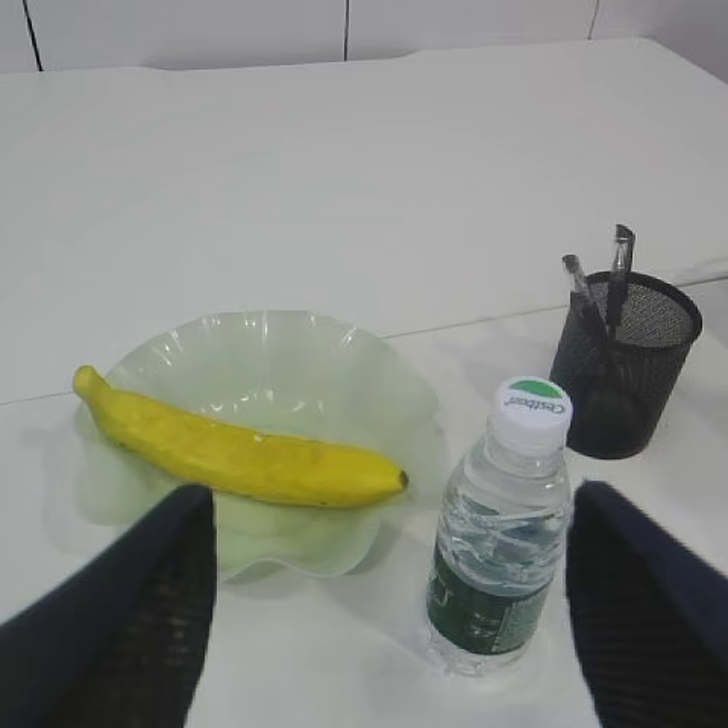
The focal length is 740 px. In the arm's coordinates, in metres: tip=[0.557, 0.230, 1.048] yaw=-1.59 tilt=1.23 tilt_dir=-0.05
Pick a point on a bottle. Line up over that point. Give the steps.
Bottle: pixel (504, 531)
Spot straight below the gripper: below the image
Gap right in the image ≈ 0.068 m
Gap up in the image ≈ 0.120 m
Image right, in the arm's axes = (cos(yaw), sin(yaw)) = (cos(-1.59), sin(-1.59)) = (-0.019, -1.000)
Image up, in the arm's axes = (-sin(yaw), cos(yaw)) = (1.000, -0.019)
Move = gap right * image right + gap up * image up = 0.068 * (-0.019, -1.000) + 0.120 * (1.000, -0.019) = (0.119, -0.070) m
Goal = tip + move = (0.557, 0.230) + (0.119, -0.070) = (0.676, 0.160) m
Length of the move = sqrt(0.119^2 + (-0.070)^2) = 0.138 m
Lined up before the move (within 0.02 m)? 0.138 >= 0.02, so no
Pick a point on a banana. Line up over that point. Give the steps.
Banana: pixel (241, 452)
Spot straight below the gripper: below the image
Gap right in the image ≈ -0.063 m
Gap up in the image ≈ 0.229 m
Image right, in the arm's axes = (cos(yaw), sin(yaw)) = (cos(-1.59), sin(-1.59)) = (-0.019, -1.000)
Image up, in the arm's axes = (-sin(yaw), cos(yaw)) = (1.000, -0.019)
Move = gap right * image right + gap up * image up = -0.063 * (-0.019, -1.000) + 0.229 * (1.000, -0.019) = (0.230, 0.059) m
Goal = tip + move = (0.557, 0.230) + (0.230, 0.059) = (0.787, 0.289) m
Length of the move = sqrt(0.230^2 + 0.059^2) = 0.237 m
Lined up before the move (within 0.02 m)? 0.237 >= 0.02, so no
